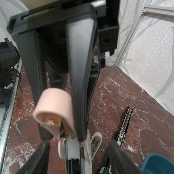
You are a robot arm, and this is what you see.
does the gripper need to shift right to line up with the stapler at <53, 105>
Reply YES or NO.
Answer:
NO
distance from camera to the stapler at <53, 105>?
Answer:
0.055 metres
